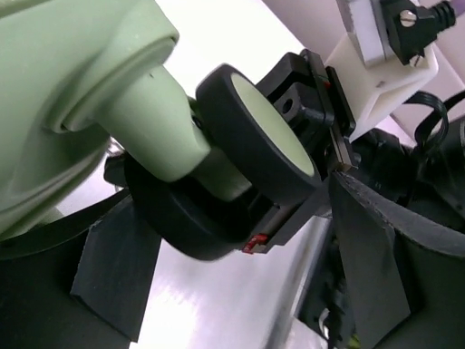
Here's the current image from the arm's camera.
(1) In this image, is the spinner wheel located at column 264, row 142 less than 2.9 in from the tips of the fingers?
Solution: Yes
